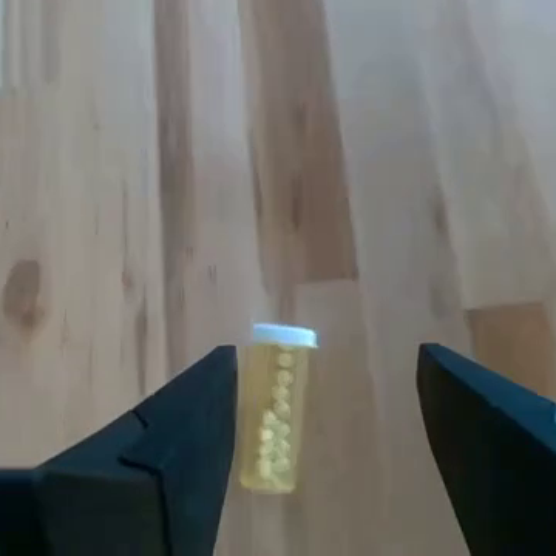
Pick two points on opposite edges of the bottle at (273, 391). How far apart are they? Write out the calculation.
Physical size: about 6.9 cm
Edge pixels: (258, 491), (284, 324)
Size in pixels = sqrt((284 - 258)^2 + (491 - 324)^2) = 169 px
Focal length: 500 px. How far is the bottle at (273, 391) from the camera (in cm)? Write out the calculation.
Depth = focal length * physical size / size in pixels = 500 * 6.9 / 169 = 20.4 cm
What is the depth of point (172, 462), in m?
0.061
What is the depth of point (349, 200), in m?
0.233
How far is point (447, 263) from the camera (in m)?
0.225
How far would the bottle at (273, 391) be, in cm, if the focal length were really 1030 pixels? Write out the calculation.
Depth = focal length * physical size / size in pixels = 1030 * 6.9 / 169 = 42.1 cm
